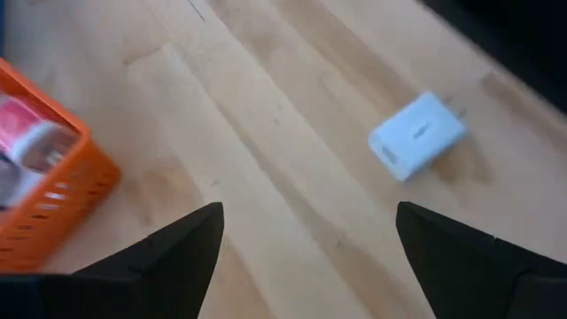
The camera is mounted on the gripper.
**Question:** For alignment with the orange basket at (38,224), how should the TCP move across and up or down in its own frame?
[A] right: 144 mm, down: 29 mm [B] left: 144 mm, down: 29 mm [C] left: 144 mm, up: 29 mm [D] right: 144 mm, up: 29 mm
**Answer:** B

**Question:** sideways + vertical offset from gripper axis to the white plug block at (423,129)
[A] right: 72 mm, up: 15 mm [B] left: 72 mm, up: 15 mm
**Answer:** A

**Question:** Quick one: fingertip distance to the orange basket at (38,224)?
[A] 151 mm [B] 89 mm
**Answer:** A

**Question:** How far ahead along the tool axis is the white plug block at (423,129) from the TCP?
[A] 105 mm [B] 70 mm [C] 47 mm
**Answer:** B

